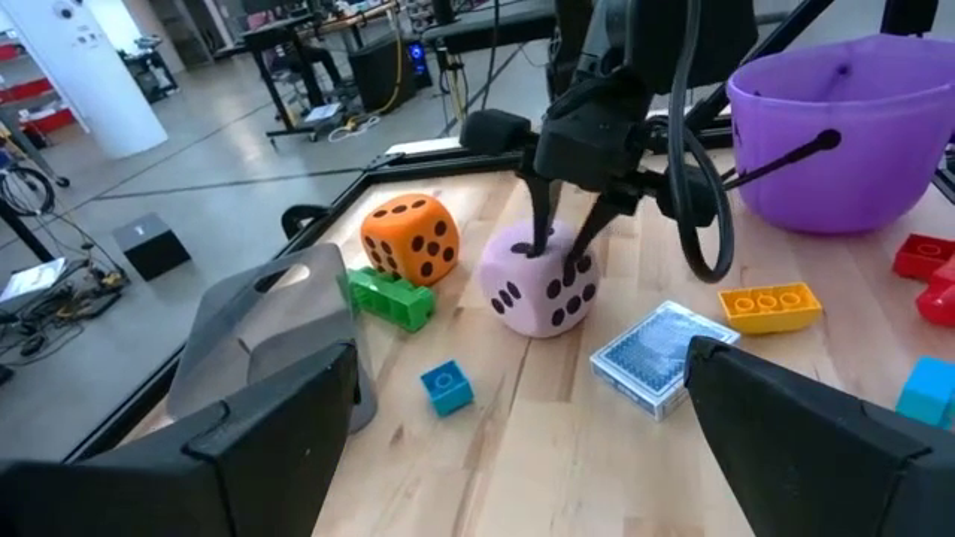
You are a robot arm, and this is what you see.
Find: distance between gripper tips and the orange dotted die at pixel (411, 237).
403 mm.

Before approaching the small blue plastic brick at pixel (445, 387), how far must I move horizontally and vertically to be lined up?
Left by 39 mm and down by 155 mm.

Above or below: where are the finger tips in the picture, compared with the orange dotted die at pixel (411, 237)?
Below.

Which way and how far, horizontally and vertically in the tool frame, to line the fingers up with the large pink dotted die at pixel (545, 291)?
Right by 39 mm and down by 90 mm.

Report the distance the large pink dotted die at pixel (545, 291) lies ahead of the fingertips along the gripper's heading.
261 mm.

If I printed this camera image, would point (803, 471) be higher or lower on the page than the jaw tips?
Lower.

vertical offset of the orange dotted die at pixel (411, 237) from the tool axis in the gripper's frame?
Down by 81 mm.

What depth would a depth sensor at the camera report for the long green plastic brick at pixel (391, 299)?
474 mm.

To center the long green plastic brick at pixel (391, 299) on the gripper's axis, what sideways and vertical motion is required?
Left by 100 mm and down by 130 mm.

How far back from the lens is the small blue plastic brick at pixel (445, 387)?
374 mm.

